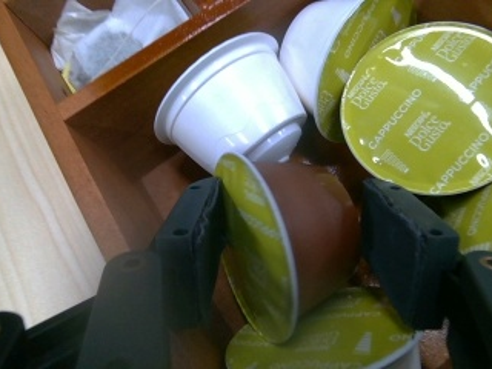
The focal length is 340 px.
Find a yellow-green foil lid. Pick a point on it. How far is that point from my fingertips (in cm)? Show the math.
Where the fingertips would meet: pixel (288, 203), depth ≈ 11.2 cm
Yellow-green foil lid: pixel (440, 113), depth ≈ 9.6 cm
Ahead = object depth − fingertip depth = 9.6 − 11.2 = -1.6 cm
Right of the fingertips ≈ 4.3 cm
Down from the fingertips ≈ -2.7 cm
Total distance = √(ahead² + right² + down²) = √((-1.6)² + 4.3² + (-2.7)²) = 5.3 cm
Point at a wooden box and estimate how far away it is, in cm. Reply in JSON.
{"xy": [108, 148], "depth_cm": 11.8}
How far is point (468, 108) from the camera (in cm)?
9.4
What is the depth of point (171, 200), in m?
0.139
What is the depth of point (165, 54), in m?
0.104
